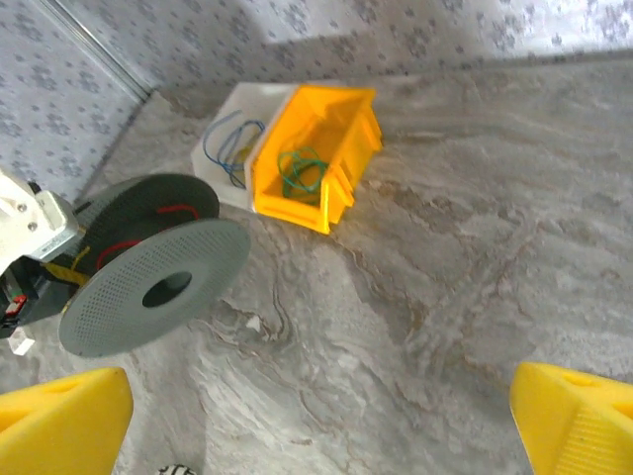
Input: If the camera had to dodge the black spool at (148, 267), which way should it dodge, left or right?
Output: right
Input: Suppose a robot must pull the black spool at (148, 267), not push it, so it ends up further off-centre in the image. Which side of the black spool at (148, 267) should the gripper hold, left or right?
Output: left
